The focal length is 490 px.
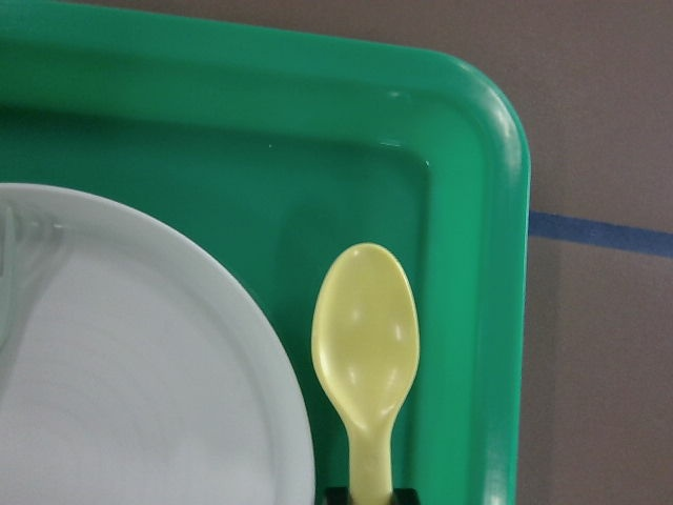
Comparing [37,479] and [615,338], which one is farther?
[615,338]

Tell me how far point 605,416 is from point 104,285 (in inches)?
7.58

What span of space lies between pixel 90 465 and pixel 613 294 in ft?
0.66

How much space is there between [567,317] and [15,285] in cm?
19.9

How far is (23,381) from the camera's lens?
15.9cm

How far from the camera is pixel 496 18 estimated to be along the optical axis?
7.78 inches

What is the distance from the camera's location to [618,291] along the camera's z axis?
195 millimetres

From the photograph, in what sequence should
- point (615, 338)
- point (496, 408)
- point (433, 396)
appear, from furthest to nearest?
1. point (615, 338)
2. point (433, 396)
3. point (496, 408)

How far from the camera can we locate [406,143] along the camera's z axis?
181 millimetres

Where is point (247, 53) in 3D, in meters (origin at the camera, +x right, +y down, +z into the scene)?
(-0.027, -0.061, 0.148)

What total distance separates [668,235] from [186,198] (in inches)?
7.56

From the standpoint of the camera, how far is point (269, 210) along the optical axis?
7.02 inches

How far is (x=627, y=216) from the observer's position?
0.650 feet

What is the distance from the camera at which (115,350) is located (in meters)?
0.16

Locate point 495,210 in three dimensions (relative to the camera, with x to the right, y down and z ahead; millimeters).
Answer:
(52, -14, 158)

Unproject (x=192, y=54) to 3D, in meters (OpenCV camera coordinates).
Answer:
(-0.043, -0.060, 0.147)

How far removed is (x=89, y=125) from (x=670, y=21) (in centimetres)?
24.0

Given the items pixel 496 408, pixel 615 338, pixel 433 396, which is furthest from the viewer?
pixel 615 338

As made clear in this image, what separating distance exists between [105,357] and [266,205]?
7.5 centimetres

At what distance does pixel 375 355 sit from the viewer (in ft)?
0.50

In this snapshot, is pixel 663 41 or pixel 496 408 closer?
pixel 496 408

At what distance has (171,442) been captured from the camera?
16.2 centimetres

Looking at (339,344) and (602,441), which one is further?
(602,441)
